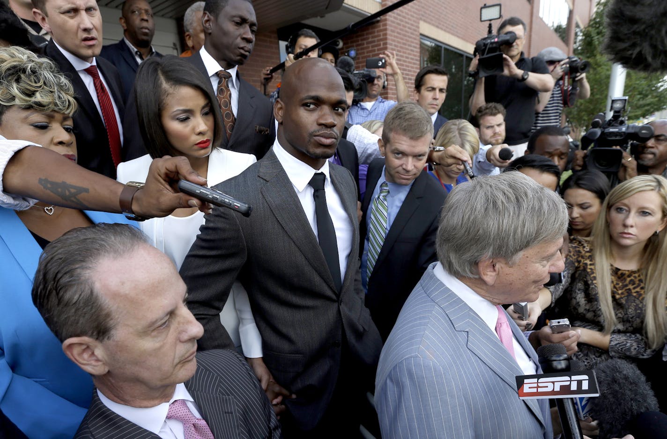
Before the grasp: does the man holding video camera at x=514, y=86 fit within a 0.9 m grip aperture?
Yes

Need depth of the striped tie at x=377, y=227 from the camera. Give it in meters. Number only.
1.57

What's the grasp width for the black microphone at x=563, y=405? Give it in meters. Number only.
0.06

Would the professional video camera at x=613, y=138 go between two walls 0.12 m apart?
No

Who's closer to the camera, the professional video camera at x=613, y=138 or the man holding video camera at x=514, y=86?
professional video camera

